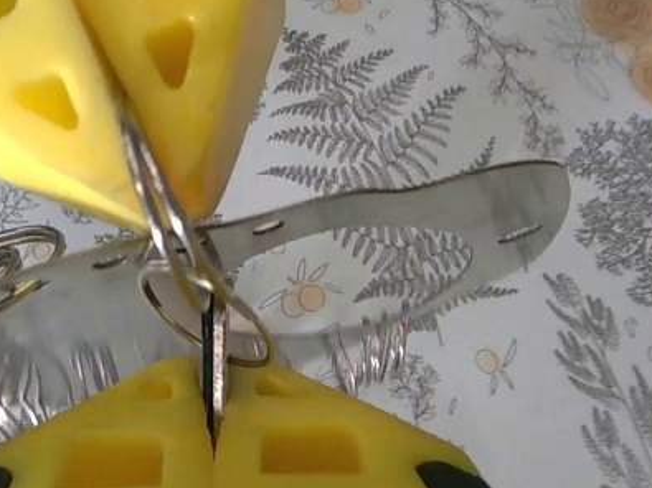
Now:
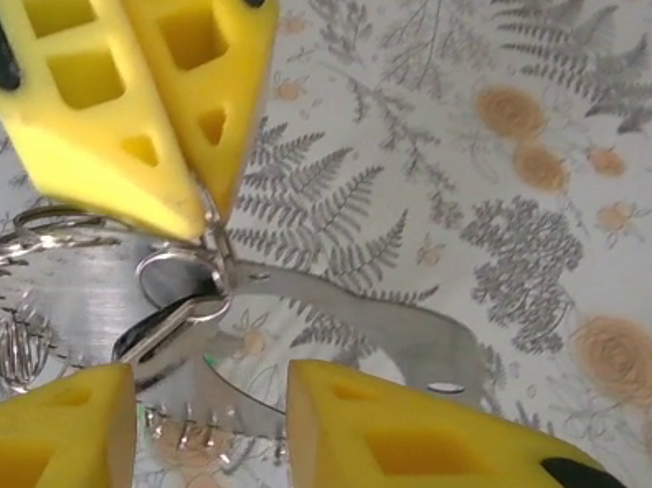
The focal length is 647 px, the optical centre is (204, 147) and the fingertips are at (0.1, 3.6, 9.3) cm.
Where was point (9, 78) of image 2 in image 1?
out of view
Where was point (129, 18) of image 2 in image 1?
out of view
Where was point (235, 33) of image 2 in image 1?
out of view
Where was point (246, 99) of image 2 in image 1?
[230, 4]
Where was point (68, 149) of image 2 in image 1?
out of view
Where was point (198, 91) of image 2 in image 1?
out of view
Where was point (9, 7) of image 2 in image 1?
out of view
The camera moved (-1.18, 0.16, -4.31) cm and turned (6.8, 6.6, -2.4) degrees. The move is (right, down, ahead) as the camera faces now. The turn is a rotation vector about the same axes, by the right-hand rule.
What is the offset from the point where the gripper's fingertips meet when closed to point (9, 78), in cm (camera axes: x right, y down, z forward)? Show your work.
Same point in image 1: out of view, so can't triangulate
Estimated depth ~ 10.0 cm
Right of the camera = (x - centre x) * depth / focal length = (9 - 204) * 10.0 / 647 = -3.0 cm
Down from the camera = (y - centre y) * depth / focal length = (78 - 147) * 10.0 / 647 = -1.1 cm
Offset = (right, down, depth) - fingertips = (-3.0, -1.1, 10.0) - (0.1, 3.6, 9.3) = (-3.1, -4.7, 0.7) cm
Between the fingers? no
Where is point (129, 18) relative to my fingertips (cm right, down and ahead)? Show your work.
Same point in image 1: out of view, so can't triangulate
Estimated depth ~ 10.4 cm
Right of the camera = (x - centre x) * depth / focal length = (129 - 204) * 10.4 / 647 = -1.2 cm
Down from the camera = (y - centre y) * depth / focal length = (18 - 147) * 10.4 / 647 = -2.1 cm
Offset = (right, down, depth) - fingertips = (-1.2, -2.1, 10.4) - (0.1, 3.6, 9.3) = (-1.3, -5.7, 1.1) cm
Between the fingers? no
